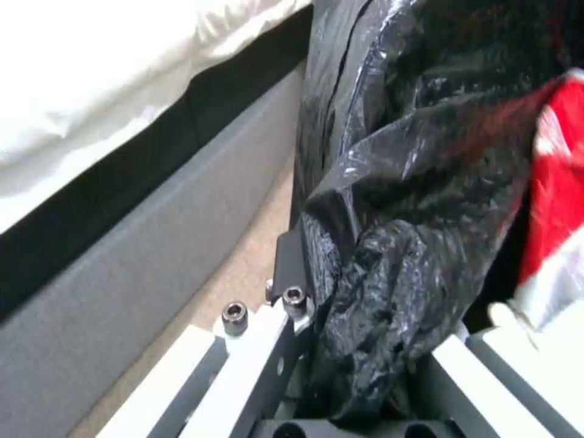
### Quick one: depth of the spot at x=33, y=161? (in cm)
~31 centimeters

### From where this photo was taken, how far away is the spot at x=208, y=253? (in cm)
~61 centimeters

### Could you check which is nearer to the camera, the spot at x=155, y=347 or the spot at x=72, y=217?
The spot at x=72, y=217

### How much farther away does the spot at x=121, y=123 sit than the spot at x=69, y=142? (in cm)
~6 centimeters

### Estimate depth: the spot at x=104, y=106. (in cm)
~36 centimeters

